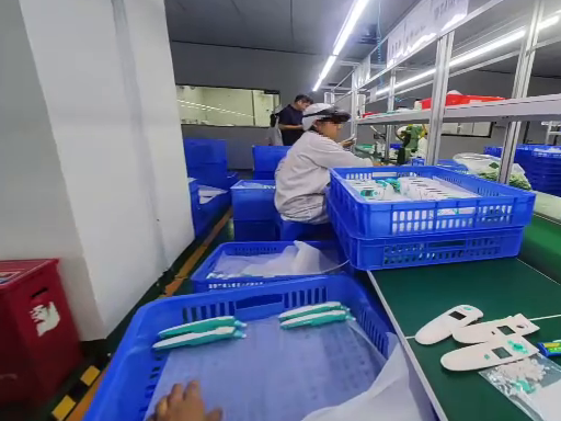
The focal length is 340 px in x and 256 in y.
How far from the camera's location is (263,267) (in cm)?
102.6

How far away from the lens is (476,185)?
73.7 centimetres

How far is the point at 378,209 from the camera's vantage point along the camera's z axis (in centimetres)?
54.6

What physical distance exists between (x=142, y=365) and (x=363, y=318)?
1.032 ft

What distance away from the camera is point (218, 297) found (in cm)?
62.2

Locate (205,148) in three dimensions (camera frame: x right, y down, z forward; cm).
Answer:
(-28.6, -33.9, 155.4)

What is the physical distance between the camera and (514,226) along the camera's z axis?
1.851 ft

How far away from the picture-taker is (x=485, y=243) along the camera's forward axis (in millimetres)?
581

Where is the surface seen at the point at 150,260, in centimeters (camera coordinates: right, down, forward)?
(-31.9, 17.2, 105.8)

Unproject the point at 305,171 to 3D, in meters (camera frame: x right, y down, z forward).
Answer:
(0.084, -0.168, 1.139)

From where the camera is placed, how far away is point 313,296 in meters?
0.66

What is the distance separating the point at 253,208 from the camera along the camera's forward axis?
1.33m

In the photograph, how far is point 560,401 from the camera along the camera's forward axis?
0.30m
